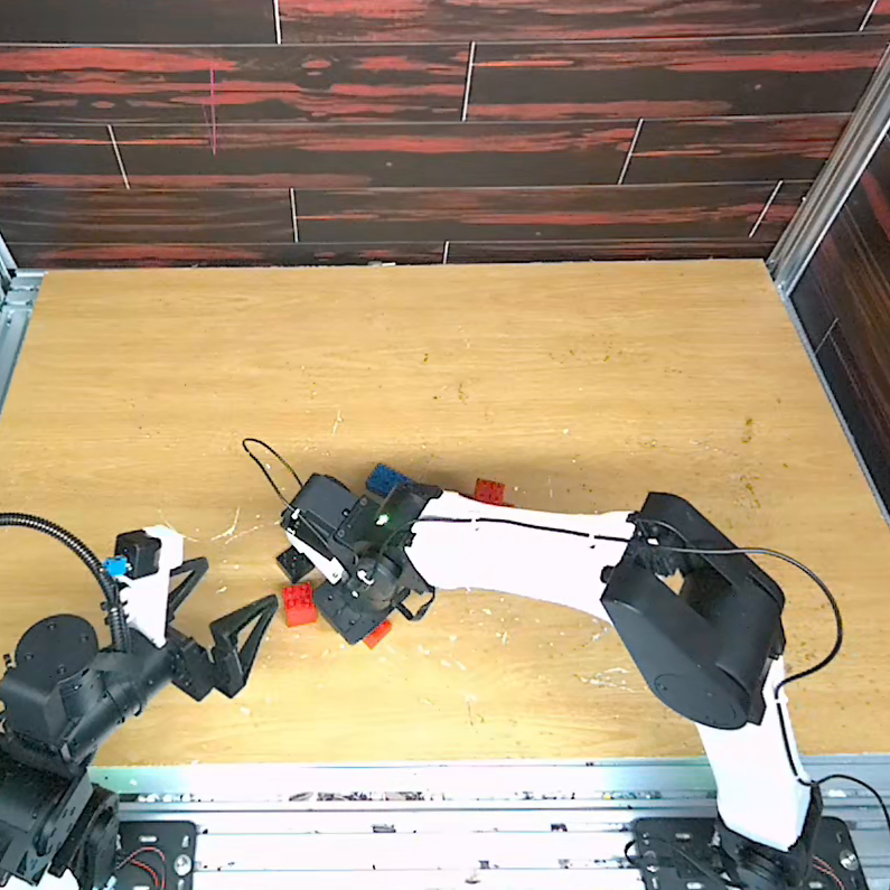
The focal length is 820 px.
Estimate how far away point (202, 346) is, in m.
1.15
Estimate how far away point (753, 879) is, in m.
0.65
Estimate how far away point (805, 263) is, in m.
1.21
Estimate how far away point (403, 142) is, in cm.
106.8
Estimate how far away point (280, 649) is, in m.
0.88
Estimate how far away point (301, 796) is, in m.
0.81
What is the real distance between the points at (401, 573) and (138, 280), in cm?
75.0
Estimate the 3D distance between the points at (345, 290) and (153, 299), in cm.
28.3
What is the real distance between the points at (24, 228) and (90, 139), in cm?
22.2
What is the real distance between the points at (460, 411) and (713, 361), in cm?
36.7
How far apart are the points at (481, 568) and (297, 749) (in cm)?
37.0
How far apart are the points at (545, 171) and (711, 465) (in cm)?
43.5
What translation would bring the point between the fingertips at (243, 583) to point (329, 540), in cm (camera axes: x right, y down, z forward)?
8.1, -5.0, -4.1
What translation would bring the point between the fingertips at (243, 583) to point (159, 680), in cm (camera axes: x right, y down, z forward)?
-5.7, 5.4, -9.1
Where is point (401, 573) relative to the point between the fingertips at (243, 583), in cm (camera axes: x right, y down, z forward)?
14.0, -3.7, -10.7
